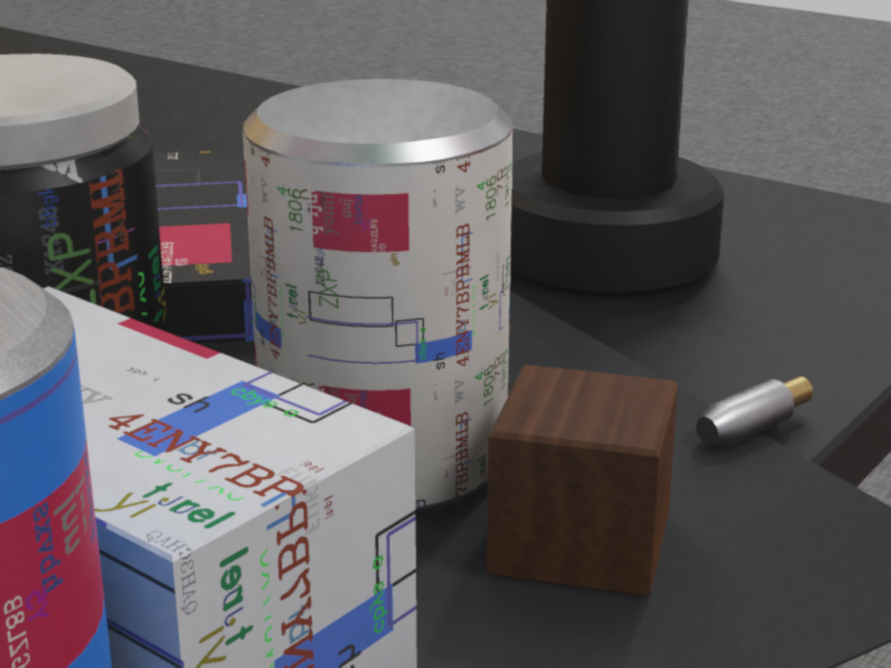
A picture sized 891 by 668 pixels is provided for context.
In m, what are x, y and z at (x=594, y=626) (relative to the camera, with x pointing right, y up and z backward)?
(0.038, -0.074, -0.379)

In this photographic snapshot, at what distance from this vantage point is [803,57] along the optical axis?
14.183 ft

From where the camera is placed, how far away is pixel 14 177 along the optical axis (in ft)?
1.35

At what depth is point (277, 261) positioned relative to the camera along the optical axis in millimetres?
403

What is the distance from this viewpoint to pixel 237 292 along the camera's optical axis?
0.53 metres

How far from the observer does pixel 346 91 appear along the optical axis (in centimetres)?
43.0

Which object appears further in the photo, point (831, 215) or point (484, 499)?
point (831, 215)

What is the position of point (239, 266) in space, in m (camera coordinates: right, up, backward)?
(-0.074, 0.024, -0.541)

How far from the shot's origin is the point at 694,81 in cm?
408.1

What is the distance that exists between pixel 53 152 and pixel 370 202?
96 millimetres

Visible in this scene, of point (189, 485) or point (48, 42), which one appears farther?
point (48, 42)

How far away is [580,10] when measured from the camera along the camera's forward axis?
55.5 centimetres

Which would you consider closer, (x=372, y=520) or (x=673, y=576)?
(x=372, y=520)

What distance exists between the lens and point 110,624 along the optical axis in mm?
303

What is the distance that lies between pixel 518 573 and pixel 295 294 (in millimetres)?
95

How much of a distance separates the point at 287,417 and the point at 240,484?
3.1 cm

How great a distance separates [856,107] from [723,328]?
3.47m

